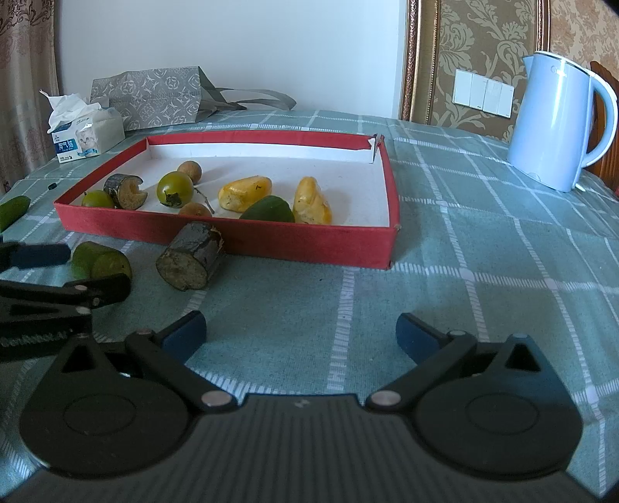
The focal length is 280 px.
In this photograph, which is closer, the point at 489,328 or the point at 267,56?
the point at 489,328

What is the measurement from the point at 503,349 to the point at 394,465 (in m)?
0.056

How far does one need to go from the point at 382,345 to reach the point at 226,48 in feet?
2.805

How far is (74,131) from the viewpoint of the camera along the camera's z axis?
0.385m

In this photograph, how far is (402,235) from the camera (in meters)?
0.228

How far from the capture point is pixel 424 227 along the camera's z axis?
23.8 cm

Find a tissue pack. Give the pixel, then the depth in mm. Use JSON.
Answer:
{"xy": [83, 130], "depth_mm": 384}

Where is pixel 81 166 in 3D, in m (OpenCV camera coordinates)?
(-0.379, -0.136, 0.380)

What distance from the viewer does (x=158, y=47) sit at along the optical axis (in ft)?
2.211

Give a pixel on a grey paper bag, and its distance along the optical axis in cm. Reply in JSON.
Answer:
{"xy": [155, 97], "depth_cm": 48.3}

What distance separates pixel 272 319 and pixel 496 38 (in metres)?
0.805

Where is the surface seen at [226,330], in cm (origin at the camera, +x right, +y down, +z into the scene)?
(-4.2, 4.8, 15.5)

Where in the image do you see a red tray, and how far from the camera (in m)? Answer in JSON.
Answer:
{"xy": [348, 248], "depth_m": 0.186}

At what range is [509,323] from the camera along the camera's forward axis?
15.2 centimetres

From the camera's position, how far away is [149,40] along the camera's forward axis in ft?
2.157

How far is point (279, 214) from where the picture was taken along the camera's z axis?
204 mm

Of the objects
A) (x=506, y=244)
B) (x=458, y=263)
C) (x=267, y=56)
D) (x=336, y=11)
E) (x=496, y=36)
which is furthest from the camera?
(x=267, y=56)

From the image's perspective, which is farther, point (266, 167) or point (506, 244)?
point (266, 167)

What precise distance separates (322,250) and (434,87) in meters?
0.625

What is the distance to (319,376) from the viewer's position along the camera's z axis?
132 millimetres

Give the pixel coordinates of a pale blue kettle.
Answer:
(557, 120)
